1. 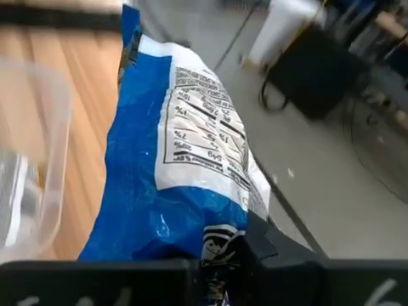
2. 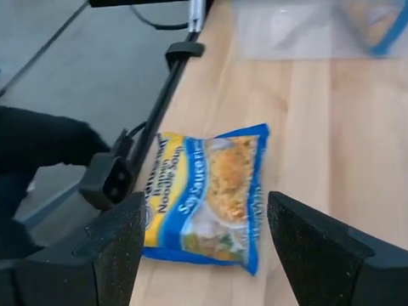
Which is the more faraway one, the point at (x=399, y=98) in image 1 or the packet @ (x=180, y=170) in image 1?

the point at (x=399, y=98) in image 1

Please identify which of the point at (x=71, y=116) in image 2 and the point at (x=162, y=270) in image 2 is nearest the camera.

the point at (x=162, y=270) in image 2

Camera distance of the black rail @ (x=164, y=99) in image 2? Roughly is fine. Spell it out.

thirty-seven centimetres

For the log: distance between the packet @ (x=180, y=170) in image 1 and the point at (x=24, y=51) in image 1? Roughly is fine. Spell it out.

fifty-three centimetres

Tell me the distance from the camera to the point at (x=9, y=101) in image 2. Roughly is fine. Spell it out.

one hundred eighty centimetres

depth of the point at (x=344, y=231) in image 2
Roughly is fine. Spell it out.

seven centimetres

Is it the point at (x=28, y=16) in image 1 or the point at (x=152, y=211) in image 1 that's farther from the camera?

the point at (x=28, y=16) in image 1

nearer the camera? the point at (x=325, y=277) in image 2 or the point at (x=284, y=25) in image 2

the point at (x=325, y=277) in image 2

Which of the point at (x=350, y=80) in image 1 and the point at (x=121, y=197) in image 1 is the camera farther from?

the point at (x=350, y=80) in image 1

